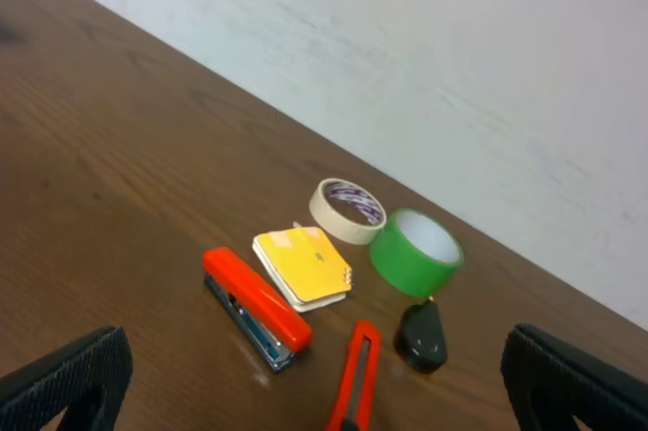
Input: Find the depth of the green roll @ (416, 250). I need it in m. Tell me briefly.
Output: Roughly 0.384 meters from the viewpoint.
Input: How far do I shift left or right to line up with the green roll @ (416, 250) in m? Tell me briefly.
Output: I'd say 0.098 meters right.
Input: The gripper must shift which way to line up with the tape roll @ (337, 190), left or right? Tell me briefly.
Output: For the tape roll @ (337, 190), it's right.
